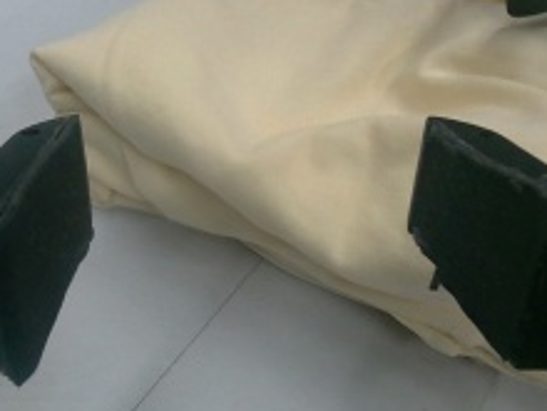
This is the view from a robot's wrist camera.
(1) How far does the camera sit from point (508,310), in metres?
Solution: 0.089 metres
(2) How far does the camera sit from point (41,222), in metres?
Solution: 0.085 metres
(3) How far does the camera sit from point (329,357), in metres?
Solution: 0.193 metres
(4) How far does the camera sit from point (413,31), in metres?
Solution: 0.206 metres
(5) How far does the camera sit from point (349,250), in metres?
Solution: 0.150 metres
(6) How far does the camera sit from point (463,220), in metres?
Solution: 0.099 metres
